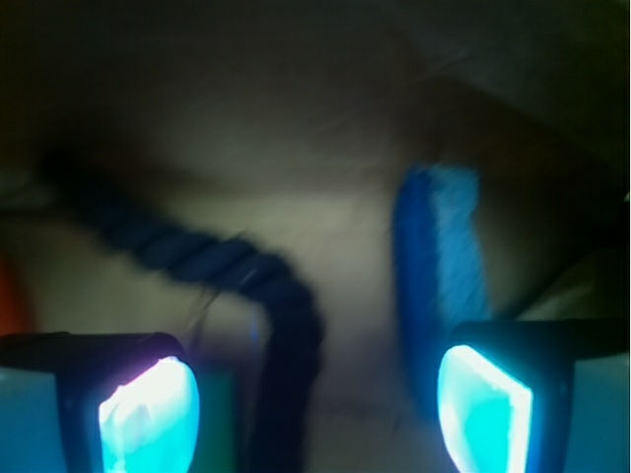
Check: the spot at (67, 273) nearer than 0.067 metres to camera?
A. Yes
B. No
B

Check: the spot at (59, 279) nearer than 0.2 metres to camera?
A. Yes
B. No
A

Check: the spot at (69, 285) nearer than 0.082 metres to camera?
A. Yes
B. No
B

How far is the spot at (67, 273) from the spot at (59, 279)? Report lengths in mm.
4 millimetres

